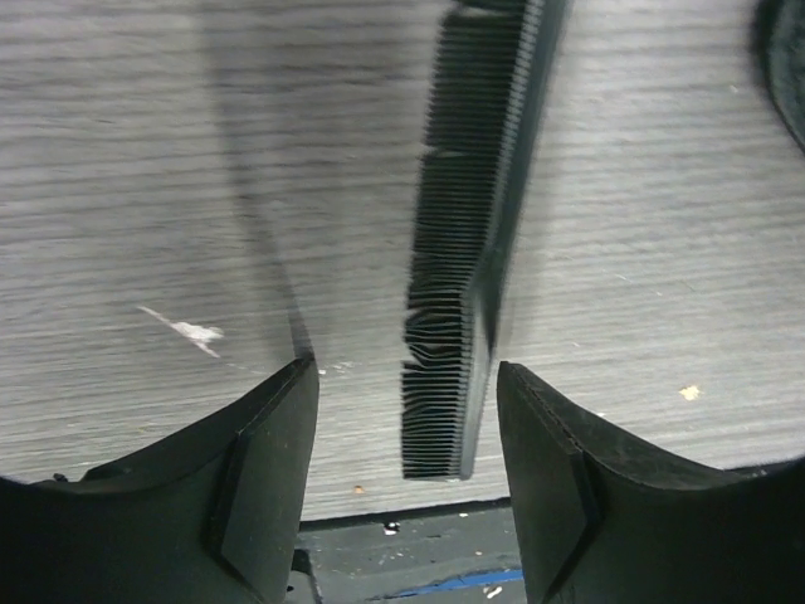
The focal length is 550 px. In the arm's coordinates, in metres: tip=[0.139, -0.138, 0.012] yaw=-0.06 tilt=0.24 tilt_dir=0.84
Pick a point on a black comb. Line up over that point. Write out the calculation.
Black comb: at (498, 40)
Going straight down, the gripper lands at: (401, 359)
Error right in the image ≈ 0.019 m
Error up in the image ≈ 0.082 m
Image right, in the arm's axes = (cos(yaw), sin(yaw)) = (cos(-0.06), sin(-0.06)) = (0.998, -0.060)
Image up, in the arm's axes = (-sin(yaw), cos(yaw)) = (0.060, 0.998)
Move = error right × image right + error up × image up = 0.019 × (0.998, -0.060) + 0.082 × (0.060, 0.998) = (0.024, 0.081) m
New position = tip + move = (0.139, -0.138) + (0.024, 0.081) = (0.163, -0.057) m
Distance to move = √(0.024² + 0.081²) = 0.084 m
Lined up to begin with (within 0.02 m)? 0.084 ≥ 0.02, so no
